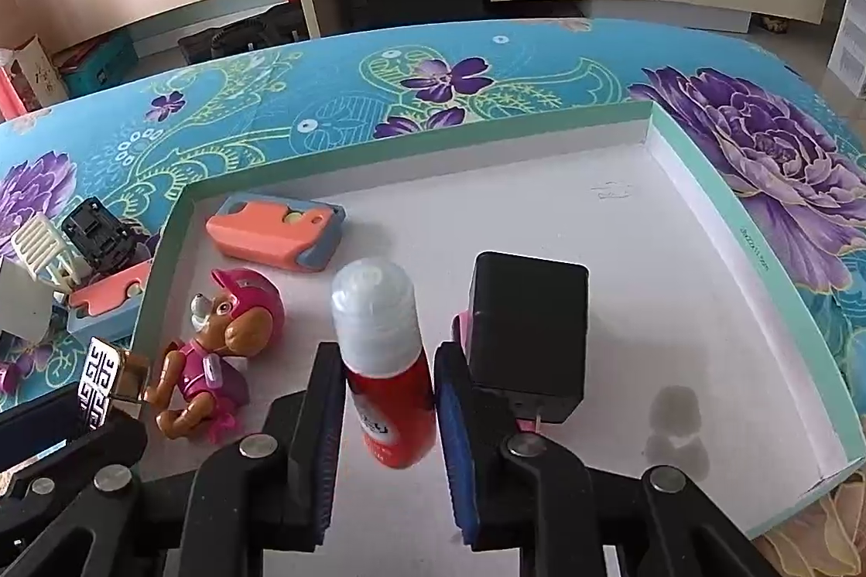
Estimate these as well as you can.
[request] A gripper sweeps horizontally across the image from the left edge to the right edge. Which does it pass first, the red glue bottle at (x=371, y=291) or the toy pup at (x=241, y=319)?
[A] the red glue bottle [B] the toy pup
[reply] [B]
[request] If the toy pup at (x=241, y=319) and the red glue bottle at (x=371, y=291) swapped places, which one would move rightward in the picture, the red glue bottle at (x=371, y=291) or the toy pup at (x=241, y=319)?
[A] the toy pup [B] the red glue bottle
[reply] [A]
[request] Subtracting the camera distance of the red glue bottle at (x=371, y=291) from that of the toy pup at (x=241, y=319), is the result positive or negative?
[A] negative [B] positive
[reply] [B]
